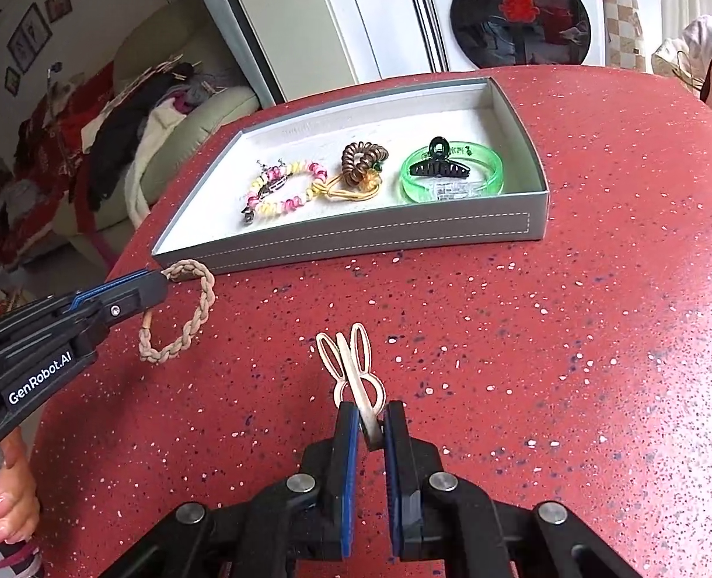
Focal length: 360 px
**In terms of distance to the camera, which is greater: pixel [349, 315] or pixel [590, 453]?**
Pixel [349, 315]

**For this photo, is pixel [671, 358] or pixel [496, 171] closer to the camera?**
Pixel [671, 358]

**How far does pixel [210, 442] lie from the point of view of this shot?**
17.6 centimeters

**nearer the camera? pixel [460, 67] or pixel [392, 388]**
Pixel [392, 388]

**So how far is pixel [496, 171] from pixel [671, 358]?**
16.1 centimeters

